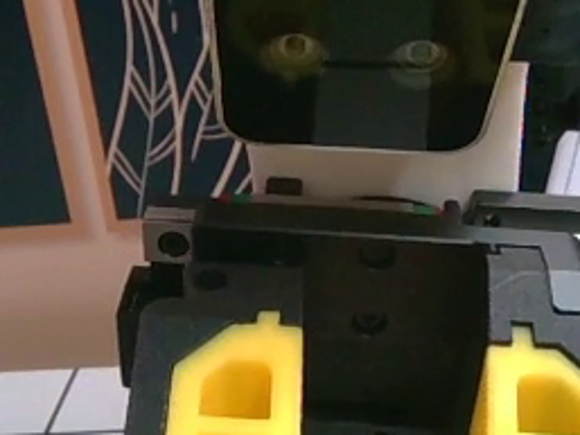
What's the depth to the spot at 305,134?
15 centimetres

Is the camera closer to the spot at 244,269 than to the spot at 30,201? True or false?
true

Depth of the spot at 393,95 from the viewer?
14 centimetres

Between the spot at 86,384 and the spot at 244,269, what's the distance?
64 centimetres

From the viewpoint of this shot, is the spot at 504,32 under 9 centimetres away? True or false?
false

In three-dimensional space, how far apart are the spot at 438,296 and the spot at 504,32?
5 centimetres

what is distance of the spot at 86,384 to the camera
76 centimetres

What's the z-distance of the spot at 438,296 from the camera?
16 centimetres

